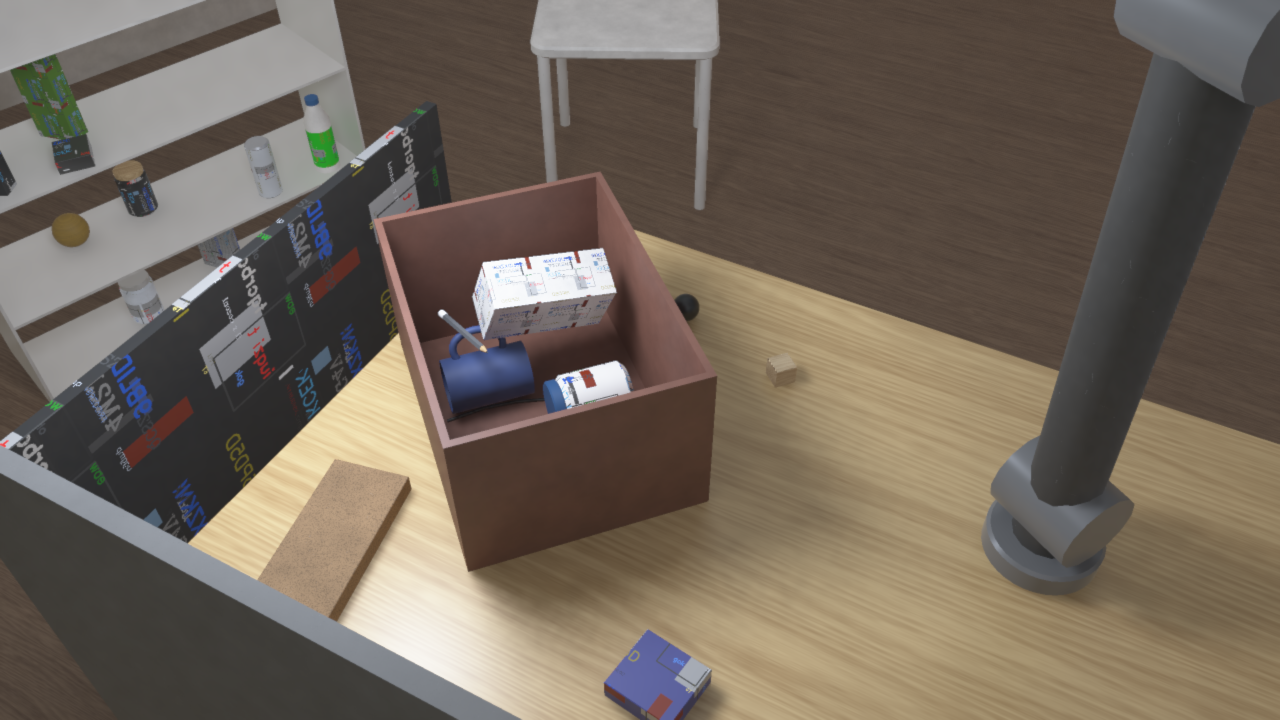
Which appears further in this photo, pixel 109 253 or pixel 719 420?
pixel 109 253

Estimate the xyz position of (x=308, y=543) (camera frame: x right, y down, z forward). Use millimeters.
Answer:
(-382, 211, 1249)

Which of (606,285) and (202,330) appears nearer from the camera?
(606,285)

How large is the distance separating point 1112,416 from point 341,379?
1.19 meters

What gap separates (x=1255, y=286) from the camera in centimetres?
259.4

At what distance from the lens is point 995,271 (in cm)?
263.5

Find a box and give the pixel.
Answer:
(543, 293)

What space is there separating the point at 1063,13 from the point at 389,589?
318.1 cm

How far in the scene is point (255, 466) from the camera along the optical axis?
1648 mm

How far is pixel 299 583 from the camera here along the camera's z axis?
121.1 cm

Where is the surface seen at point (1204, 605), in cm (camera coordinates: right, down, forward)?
(63.4, 27.6, 121.7)

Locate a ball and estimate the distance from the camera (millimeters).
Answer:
[688,306], 1521 millimeters

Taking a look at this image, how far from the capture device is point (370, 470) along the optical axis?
52.18 inches

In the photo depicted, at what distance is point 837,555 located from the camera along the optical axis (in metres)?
1.27

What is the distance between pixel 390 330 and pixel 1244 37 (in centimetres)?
141.9

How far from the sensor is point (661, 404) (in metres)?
1.17

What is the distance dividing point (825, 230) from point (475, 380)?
1.57 m

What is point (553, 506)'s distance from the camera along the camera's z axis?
1.22m

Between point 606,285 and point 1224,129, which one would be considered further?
point 606,285
